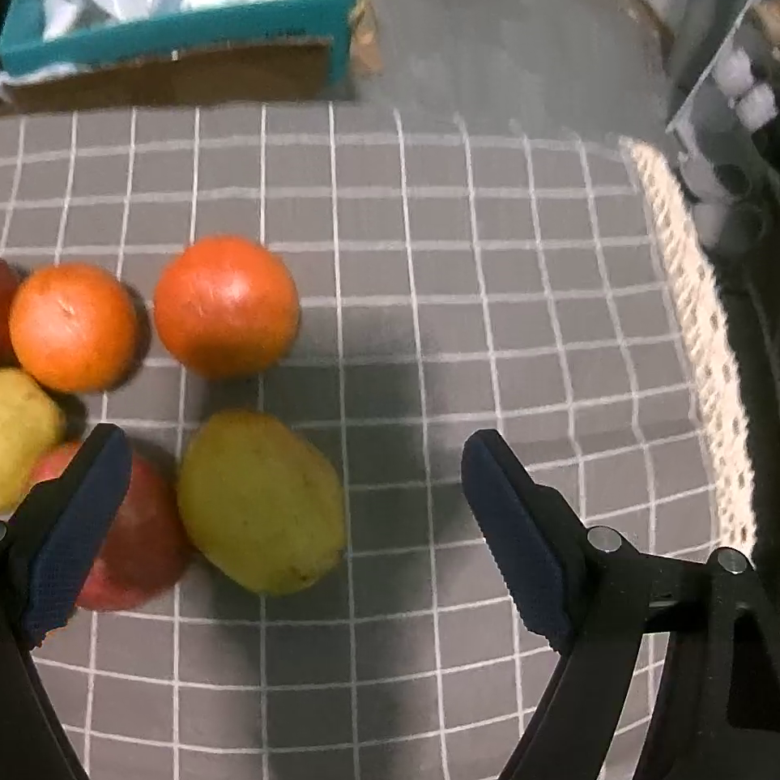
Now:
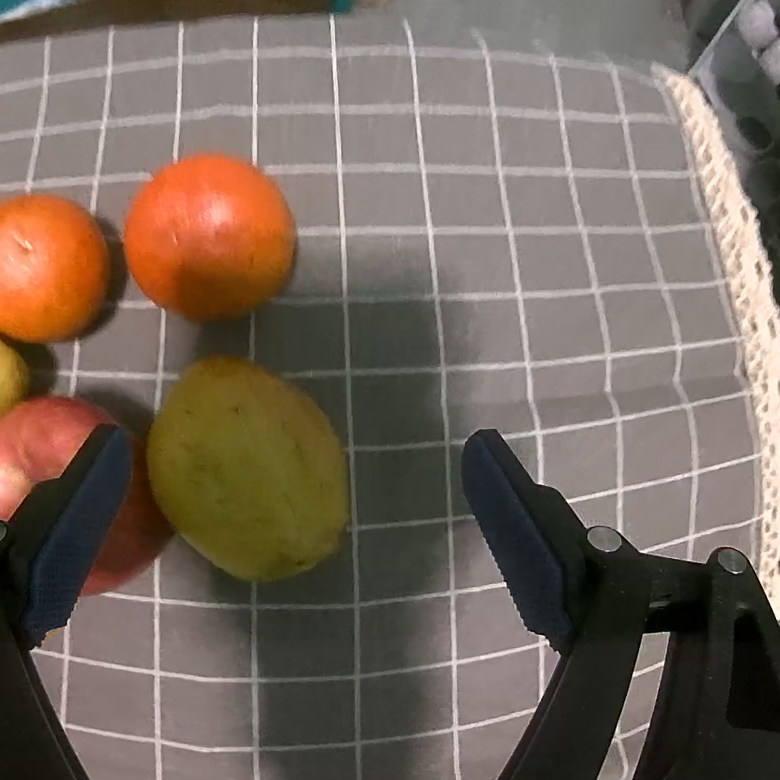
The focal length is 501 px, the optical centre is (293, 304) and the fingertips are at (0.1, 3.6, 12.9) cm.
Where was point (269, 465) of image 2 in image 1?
[283, 495]
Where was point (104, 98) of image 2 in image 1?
[128, 174]
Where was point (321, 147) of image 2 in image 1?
[321, 226]
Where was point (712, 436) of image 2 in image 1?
[668, 471]
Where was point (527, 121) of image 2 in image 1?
[502, 200]
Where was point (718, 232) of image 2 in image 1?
[674, 291]
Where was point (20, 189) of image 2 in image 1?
[49, 254]
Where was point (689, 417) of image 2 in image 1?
[646, 455]
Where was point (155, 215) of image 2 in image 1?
[182, 289]
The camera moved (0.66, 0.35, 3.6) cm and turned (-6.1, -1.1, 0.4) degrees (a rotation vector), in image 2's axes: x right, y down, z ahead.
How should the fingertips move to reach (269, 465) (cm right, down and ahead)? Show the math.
Same point in image 1: (283, 495)
Lens distortion: too large to triangulate
Depth ≈ 13.3 cm
Right of the camera = (x − centre x) × depth ÷ focal length = (269 − 293) × 13.3 ÷ 501 = -0.6 cm
Down from the camera = (y − centre y) × depth ÷ focal length = (465 − 304) × 13.3 ÷ 501 = 4.3 cm
Offset = (right, down, depth) − fingertips = (-0.6, 4.3, 13.3) − (0.1, 3.6, 12.9) = (-0.7, 0.7, 0.4) cm
Between the fingers? yes
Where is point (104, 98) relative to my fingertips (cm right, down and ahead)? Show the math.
Same point in image 1: (128, 174)
Lens distortion: too large to triangulate
Depth ≈ 23.7 cm
Right of the camera ≈ -10.0 cm
Down from the camera ≈ -11.0 cm
Offset = (right, down, depth) − fingertips = (-10.0, -11.0, 23.7) − (0.1, 3.6, 12.9) = (-10.1, -14.6, 10.8) cm
Between the fingers? no
